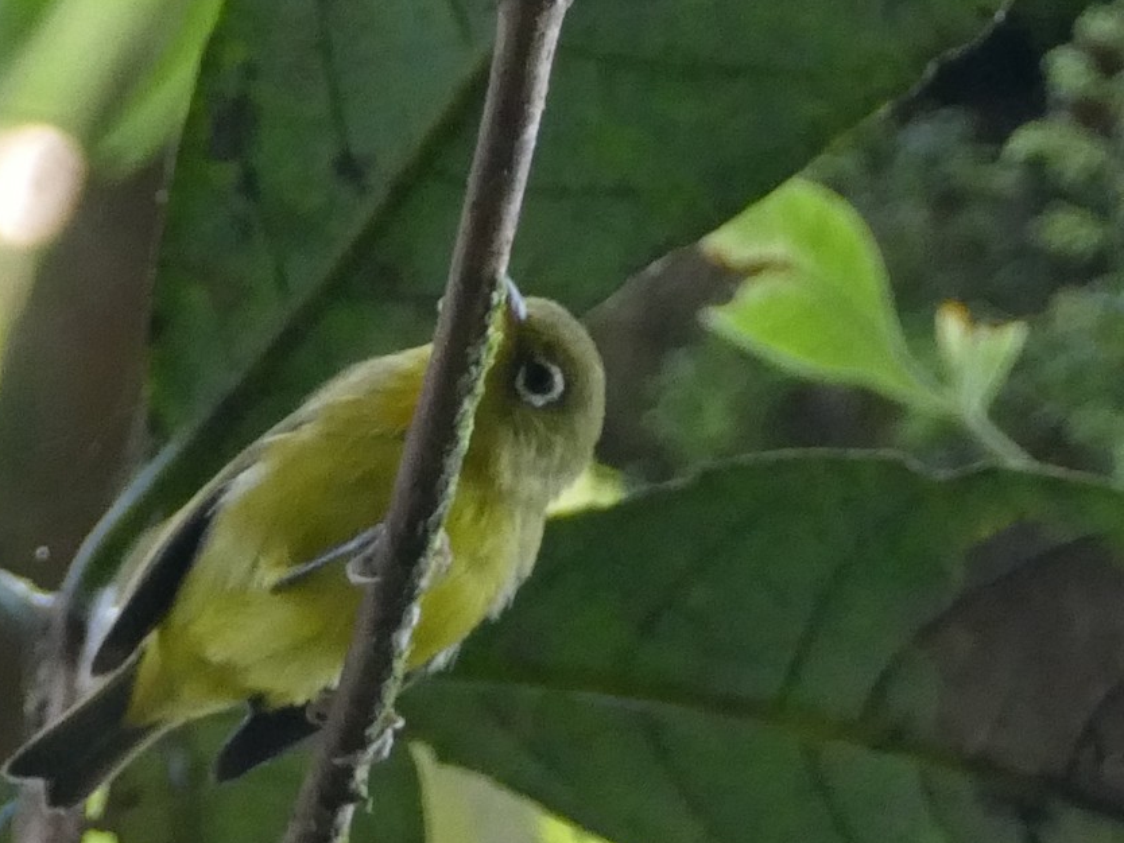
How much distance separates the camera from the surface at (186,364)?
32.4 centimeters
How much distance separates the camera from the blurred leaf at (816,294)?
33.2 centimeters
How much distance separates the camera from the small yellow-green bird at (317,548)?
33.9 centimeters
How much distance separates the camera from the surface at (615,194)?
30.2 centimeters
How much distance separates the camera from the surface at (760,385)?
40.4 centimeters
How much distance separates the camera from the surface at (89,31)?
40.2 centimeters
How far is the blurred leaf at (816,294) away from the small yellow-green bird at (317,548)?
7.3 centimeters
